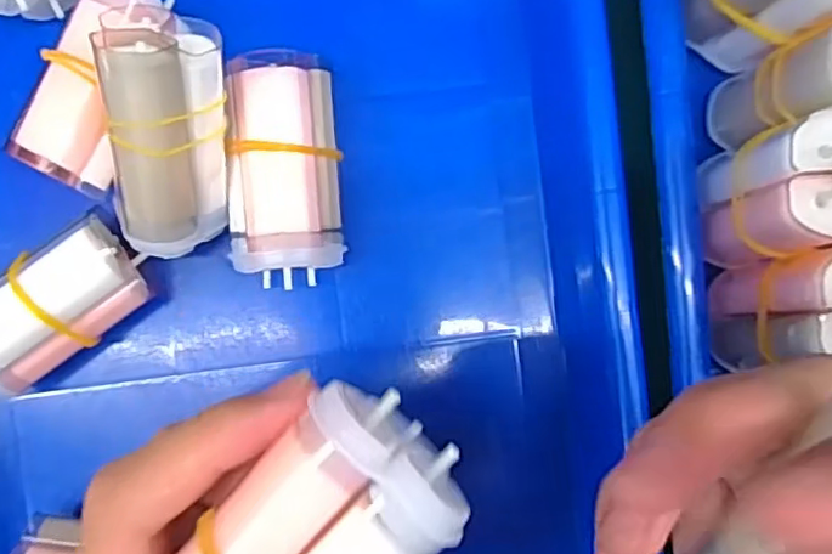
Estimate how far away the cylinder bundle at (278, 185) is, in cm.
23.2
